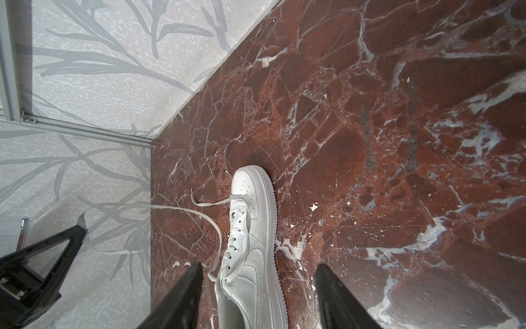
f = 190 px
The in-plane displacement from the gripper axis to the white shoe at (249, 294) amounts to 0.3 in left and 7.1 in down.
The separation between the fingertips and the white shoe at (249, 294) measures 8.1 in.
